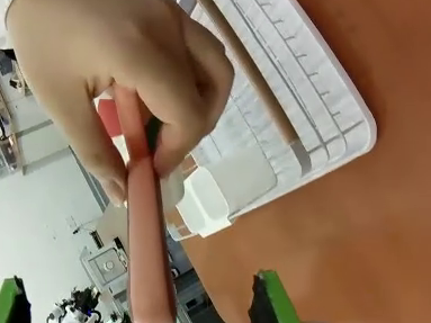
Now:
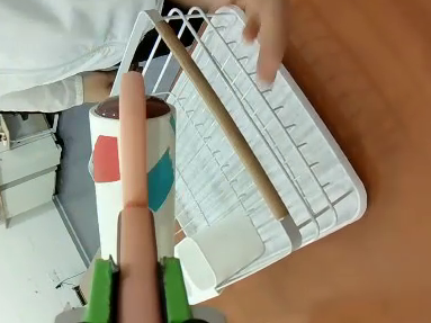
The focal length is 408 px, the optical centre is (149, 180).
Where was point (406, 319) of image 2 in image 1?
[415, 254]
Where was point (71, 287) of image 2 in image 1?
[88, 232]
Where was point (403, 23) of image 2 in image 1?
out of view
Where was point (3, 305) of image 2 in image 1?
[21, 252]
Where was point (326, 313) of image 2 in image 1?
[337, 247]
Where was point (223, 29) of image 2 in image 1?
out of view
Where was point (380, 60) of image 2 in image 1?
out of view
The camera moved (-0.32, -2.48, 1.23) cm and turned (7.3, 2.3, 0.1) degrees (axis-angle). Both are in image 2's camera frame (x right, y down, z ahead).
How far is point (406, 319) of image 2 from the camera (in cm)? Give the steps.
Match in image 1: (415, 254)
Lens distortion: too large to triangulate
Depth ≈ 41.3 cm
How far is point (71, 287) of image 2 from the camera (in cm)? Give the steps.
Match in image 1: (88, 232)
Lens distortion: too large to triangulate
Depth ≈ 514.4 cm
